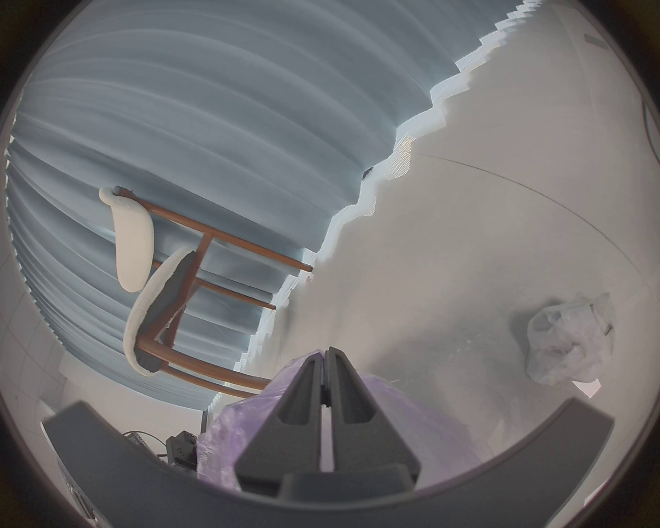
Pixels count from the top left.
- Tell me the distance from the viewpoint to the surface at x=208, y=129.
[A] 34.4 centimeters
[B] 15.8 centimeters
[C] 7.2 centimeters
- [A] 34.4 centimeters
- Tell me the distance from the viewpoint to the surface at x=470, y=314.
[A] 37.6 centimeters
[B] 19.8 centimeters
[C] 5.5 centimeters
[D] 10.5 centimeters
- [B] 19.8 centimeters
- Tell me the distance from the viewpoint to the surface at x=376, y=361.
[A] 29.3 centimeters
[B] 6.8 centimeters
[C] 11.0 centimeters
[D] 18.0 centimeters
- [A] 29.3 centimeters
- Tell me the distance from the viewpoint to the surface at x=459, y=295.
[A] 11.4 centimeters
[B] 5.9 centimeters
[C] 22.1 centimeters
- [C] 22.1 centimeters
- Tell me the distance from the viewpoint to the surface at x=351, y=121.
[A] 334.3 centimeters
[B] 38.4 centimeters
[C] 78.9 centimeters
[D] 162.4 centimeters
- [B] 38.4 centimeters
